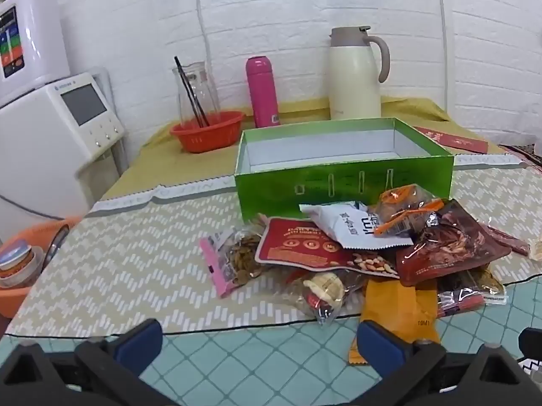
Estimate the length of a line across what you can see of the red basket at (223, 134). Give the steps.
True size: about 14.4 cm
Opposite edges: (179, 140), (241, 125)
Size in the image = sqrt((241 - 179)^2 + (140 - 125)^2) = 64 px
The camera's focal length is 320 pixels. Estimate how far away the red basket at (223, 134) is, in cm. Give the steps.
Distance from the camera = focal length * true size / size in the image = 320 * 14.4 / 64 = 72.0 cm
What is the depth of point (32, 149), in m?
0.572
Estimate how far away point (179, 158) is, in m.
0.675
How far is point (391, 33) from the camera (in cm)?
65.4
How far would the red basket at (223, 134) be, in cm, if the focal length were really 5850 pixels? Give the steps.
Distance from the camera = focal length * true size / size in the image = 5850 * 14.4 / 64 = 1316.2 cm
